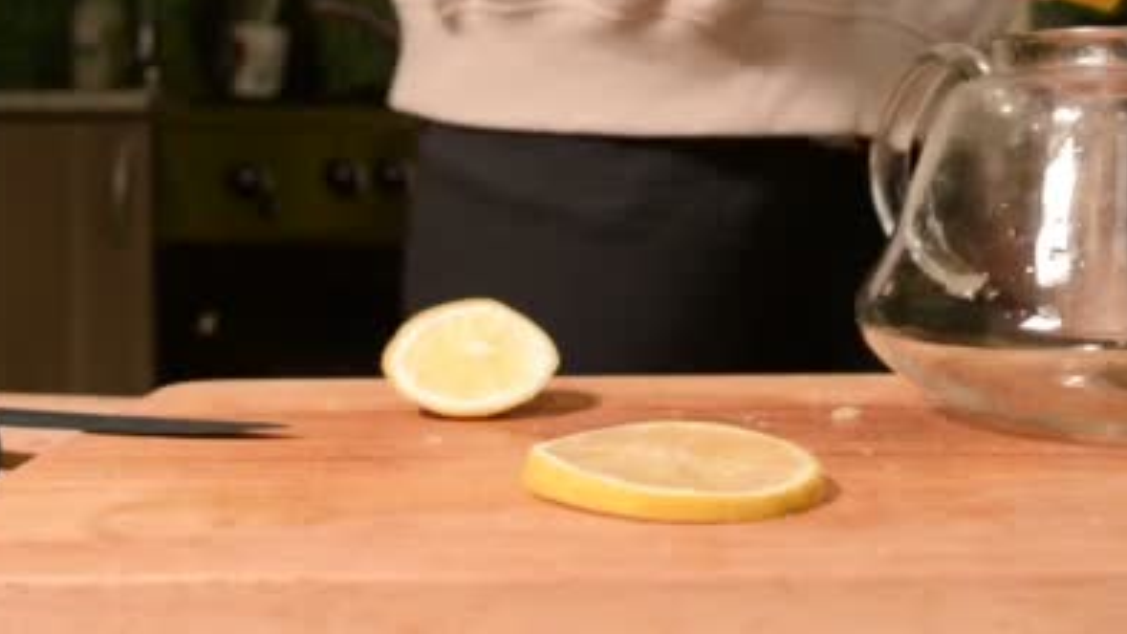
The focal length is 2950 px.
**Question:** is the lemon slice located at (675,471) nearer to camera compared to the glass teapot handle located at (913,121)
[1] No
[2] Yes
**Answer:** [2]

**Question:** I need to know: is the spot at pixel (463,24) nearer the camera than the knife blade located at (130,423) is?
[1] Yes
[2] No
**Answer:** [2]

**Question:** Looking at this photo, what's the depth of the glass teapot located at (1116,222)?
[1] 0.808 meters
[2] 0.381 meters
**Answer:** [1]

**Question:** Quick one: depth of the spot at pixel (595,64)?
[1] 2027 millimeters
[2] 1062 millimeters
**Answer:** [2]

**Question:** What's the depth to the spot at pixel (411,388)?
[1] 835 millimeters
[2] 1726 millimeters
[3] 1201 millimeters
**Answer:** [1]

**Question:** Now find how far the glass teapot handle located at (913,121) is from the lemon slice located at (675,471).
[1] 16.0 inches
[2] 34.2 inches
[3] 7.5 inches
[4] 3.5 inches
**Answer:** [3]

